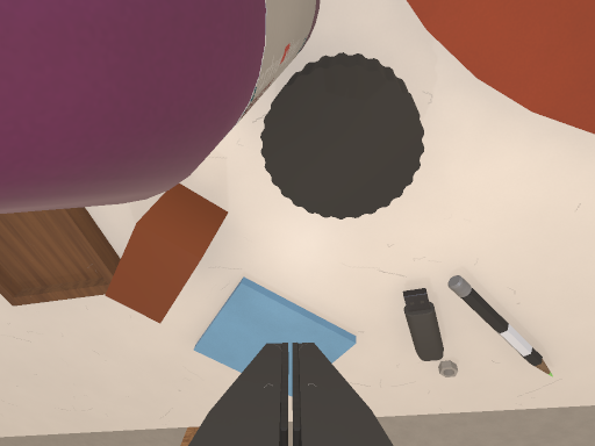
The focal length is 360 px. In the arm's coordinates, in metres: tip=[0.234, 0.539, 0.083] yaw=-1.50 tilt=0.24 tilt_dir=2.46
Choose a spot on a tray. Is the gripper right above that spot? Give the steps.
Tray: pixel (54, 256)
Spot straight below the gripper: (320, 198)
Error right in the image ~ -0.160 m
Error up in the image ~ -0.054 m
Image right, in the arm's axes = (cos(yaw), sin(yaw)) = (cos(-1.50), sin(-1.50)) = (0.071, -0.997)
Image up, in the arm's axes = (-sin(yaw), cos(yaw)) = (0.997, 0.071)
Move = error right * image right + error up * image up = -0.160 * (0.071, -0.997) + (-0.054) * (0.997, 0.071) = (-0.065, 0.156) m
New position = tip + move = (0.234, 0.539) + (-0.065, 0.156) = (0.169, 0.695) m
Length of the move = sqrt((-0.065)**2 + 0.156**2) = 0.169 m
Lined up (within 0.02 m)? 0.169 >= 0.02, so no
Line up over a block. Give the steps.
Block: pixel (165, 251)
Spot straight below the gripper: (320, 198)
Error right in the image ~ -0.063 m
Error up in the image ~ -0.011 m
Image right, in the arm's axes = (cos(yaw), sin(yaw)) = (cos(-1.50), sin(-1.50)) = (0.071, -0.997)
Image up, in the arm's axes = (-sin(yaw), cos(yaw)) = (0.997, 0.071)
Move = error right * image right + error up * image up = -0.063 * (0.071, -0.997) + (-0.011) * (0.997, 0.071) = (-0.015, 0.062) m
New position = tip + move = (0.234, 0.539) + (-0.015, 0.062) = (0.219, 0.601) m
Length of the move = sqrt((-0.015)**2 + 0.062**2) = 0.064 m
Lined up before the move (within 0.02 m)? 0.064 >= 0.02, so no
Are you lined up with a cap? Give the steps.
Cap: pixel (343, 137)
Spot straight below the gripper: (320, 198)
Error right in the image ~ 0.009 m
Error up in the image ~ 0.040 m
Image right, in the arm's axes = (cos(yaw), sin(yaw)) = (cos(-1.50), sin(-1.50)) = (0.071, -0.997)
Image up, in the arm's axes = (-sin(yaw), cos(yaw)) = (0.997, 0.071)
Move = error right * image right + error up * image up = 0.009 * (0.071, -0.997) + 0.040 * (0.997, 0.071) = (0.041, -0.006) m
New position = tip + move = (0.234, 0.539) + (0.041, -0.006) = (0.275, 0.533) m
Length of the move = sqrt(0.041**2 + (-0.006)**2) = 0.041 m
Lined up (within 0.02 m)? 0.041 >= 0.02, so no
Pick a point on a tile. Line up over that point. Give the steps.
Tile: pixel (266, 323)
Spot straight below the gripper: (320, 198)
Error right in the image ~ -0.028 m
Error up in the image ~ -0.088 m
Image right, in the arm's axes = (cos(yaw), sin(yaw)) = (cos(-1.50), sin(-1.50)) = (0.071, -0.997)
Image up, in the arm's axes = (-sin(yaw), cos(yaw)) = (0.997, 0.071)
Move = error right * image right + error up * image up = -0.028 * (0.071, -0.997) + (-0.088) * (0.997, 0.071) = (-0.090, 0.022) m
New position = tip + move = (0.234, 0.539) + (-0.090, 0.022) = (0.144, 0.561) m
Length of the move = sqrt((-0.090)**2 + 0.022**2) = 0.093 m
Lined up before the move (within 0.02 m)? 0.093 >= 0.02, so no
